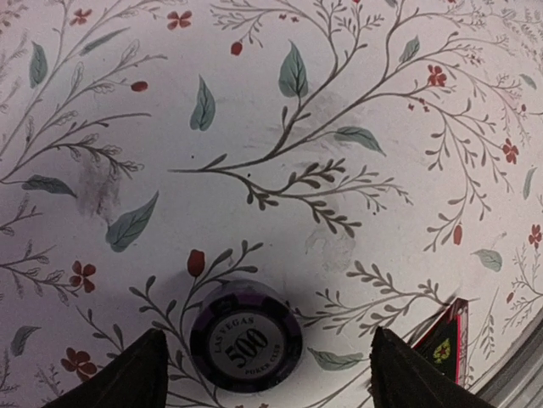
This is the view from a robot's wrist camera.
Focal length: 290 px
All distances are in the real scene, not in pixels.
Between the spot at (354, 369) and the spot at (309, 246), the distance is 0.066 m.
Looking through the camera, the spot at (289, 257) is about 0.120 m away.
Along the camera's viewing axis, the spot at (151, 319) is 0.111 m out.
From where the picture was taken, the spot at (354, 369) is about 0.119 m away.
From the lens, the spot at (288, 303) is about 0.119 m away.
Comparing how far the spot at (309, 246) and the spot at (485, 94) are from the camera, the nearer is the spot at (309, 246).
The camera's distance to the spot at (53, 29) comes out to 0.115 m.
